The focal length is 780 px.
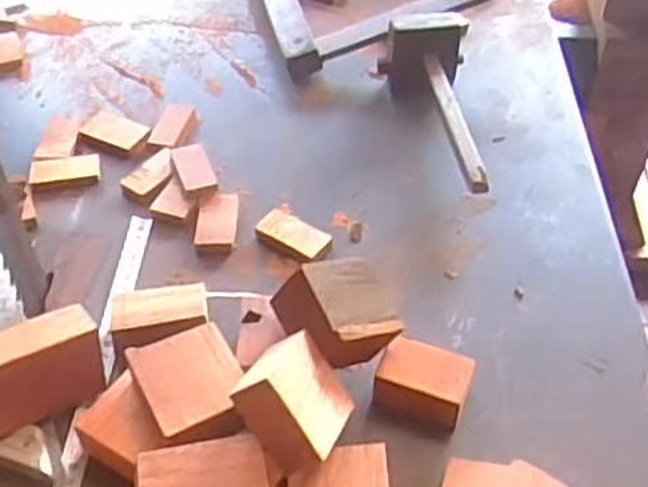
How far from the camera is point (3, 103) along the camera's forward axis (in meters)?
0.720

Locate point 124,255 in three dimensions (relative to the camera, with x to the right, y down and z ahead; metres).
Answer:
(-0.148, 0.009, 0.580)

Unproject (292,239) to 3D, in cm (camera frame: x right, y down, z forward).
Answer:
(-2.3, -0.3, 58.3)

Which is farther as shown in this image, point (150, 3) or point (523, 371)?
point (150, 3)

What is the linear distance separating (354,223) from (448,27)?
220 mm

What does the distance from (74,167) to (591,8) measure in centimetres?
112.7

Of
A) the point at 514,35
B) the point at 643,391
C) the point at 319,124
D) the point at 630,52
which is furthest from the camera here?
the point at 630,52

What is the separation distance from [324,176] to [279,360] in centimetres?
25.5

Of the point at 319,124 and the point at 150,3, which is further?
the point at 150,3

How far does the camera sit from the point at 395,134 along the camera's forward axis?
68.5cm

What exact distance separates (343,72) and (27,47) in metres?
0.320

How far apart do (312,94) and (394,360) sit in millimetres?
329

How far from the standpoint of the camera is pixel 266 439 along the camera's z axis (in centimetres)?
40.7

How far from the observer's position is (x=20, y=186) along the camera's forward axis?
627 mm

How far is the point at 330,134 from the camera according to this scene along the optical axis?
68.5cm

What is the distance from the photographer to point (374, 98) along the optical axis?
28.36 inches

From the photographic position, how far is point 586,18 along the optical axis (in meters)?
1.465

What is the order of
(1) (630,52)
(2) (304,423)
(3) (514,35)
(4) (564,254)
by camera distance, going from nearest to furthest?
(2) (304,423) → (4) (564,254) → (3) (514,35) → (1) (630,52)

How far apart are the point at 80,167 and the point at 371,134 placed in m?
0.248

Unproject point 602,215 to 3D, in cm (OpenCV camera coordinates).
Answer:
(21.6, -2.2, 61.4)

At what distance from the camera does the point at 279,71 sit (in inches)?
29.66

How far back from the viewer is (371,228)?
1.979 feet

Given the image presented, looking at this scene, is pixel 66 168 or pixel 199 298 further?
pixel 66 168
